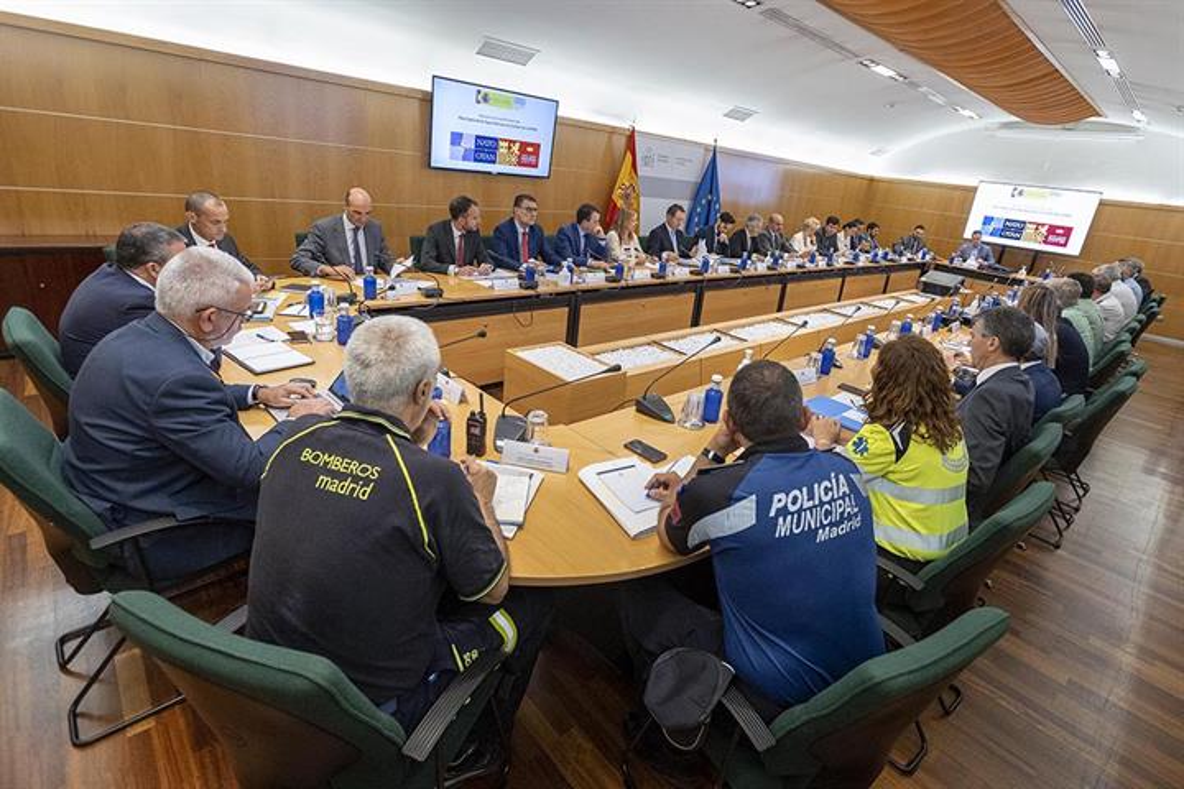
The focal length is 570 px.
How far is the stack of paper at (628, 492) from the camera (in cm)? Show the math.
Edges: (578, 471), (688, 471)
Real span ≈ 33.4 cm
Span in the image = 688 - 578 = 110 px
Depth = focal length × real span / span in the image = 570 × 33.4 / 110 = 173.1 cm
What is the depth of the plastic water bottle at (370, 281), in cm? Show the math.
Edges: (368, 266), (370, 300)
Real span ≈ 20.5 cm
Span in the image = √((370 - 368)² + (300 - 266)²) = 34 px
Depth = focal length × real span / span in the image = 570 × 20.5 / 34 = 343.7 cm
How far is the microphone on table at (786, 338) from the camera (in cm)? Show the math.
Edges: (762, 358), (808, 321)
Real span ≈ 37.5 cm
Span in the image = √((808 - 762)² + (358 - 321)²) = 59 px
Depth = focal length × real span / span in the image = 570 × 37.5 / 59 = 362.3 cm
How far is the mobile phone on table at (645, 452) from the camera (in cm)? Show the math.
Edges: (628, 441), (664, 461)
Real span ≈ 14.5 cm
Span in the image = √((664 - 628)² + (461 - 441)²) = 41 px
Depth = focal length × real span / span in the image = 570 × 14.5 / 41 = 201.6 cm
